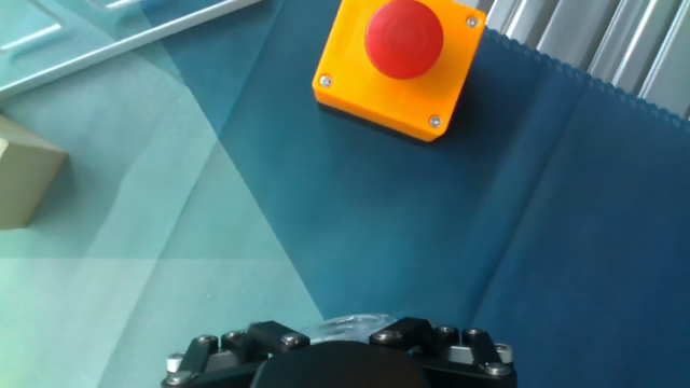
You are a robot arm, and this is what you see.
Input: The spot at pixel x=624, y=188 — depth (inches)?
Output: About 12.9 inches.
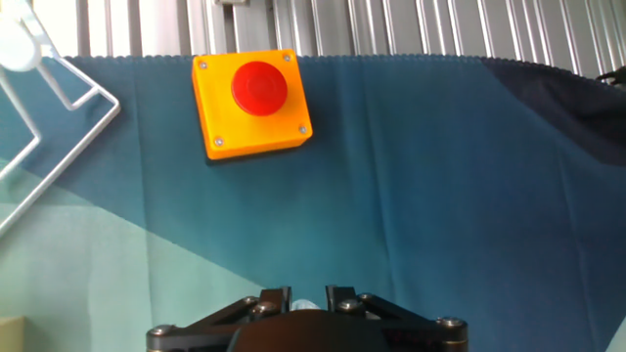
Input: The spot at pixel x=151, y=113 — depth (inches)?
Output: About 14.4 inches.
